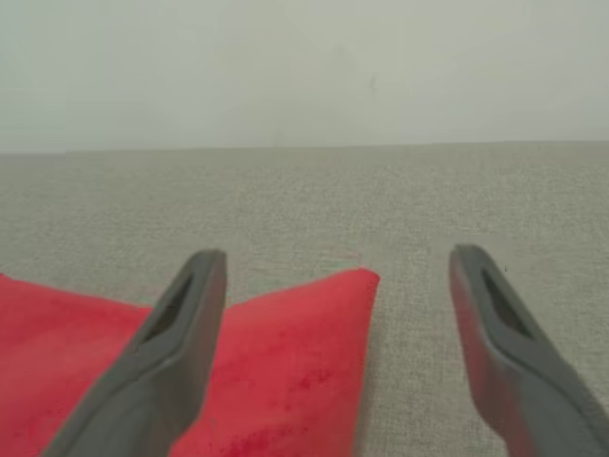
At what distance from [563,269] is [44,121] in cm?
64.1

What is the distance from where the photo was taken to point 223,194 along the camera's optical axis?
0.389 meters

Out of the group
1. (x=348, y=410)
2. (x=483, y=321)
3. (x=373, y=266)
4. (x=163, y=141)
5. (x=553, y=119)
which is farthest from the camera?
(x=163, y=141)

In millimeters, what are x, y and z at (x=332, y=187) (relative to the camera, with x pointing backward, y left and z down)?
(-379, -19, -28)

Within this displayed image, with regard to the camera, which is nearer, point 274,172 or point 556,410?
point 556,410

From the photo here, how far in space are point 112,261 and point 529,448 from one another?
11.34 inches

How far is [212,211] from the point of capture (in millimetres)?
367

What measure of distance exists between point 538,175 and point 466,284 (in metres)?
0.286

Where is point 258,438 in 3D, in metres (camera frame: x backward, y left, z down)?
(-0.175, 0.014, 0.065)

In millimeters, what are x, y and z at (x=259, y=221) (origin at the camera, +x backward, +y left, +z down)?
(-345, 27, -4)

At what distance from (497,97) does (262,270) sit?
0.370 metres

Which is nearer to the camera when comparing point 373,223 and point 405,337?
point 405,337

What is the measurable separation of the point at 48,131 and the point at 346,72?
377mm

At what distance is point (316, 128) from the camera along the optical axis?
2.051 feet

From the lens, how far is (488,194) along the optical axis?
0.342 metres

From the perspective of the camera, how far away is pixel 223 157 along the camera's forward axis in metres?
0.457

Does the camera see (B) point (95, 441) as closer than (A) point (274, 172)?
Yes

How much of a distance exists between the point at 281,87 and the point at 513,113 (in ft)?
0.802

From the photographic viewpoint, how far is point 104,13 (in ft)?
2.030

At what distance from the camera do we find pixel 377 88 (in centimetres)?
58.5

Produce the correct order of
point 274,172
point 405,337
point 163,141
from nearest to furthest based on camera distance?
point 405,337 → point 274,172 → point 163,141

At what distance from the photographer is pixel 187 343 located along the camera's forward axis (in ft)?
0.284

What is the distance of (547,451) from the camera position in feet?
0.221
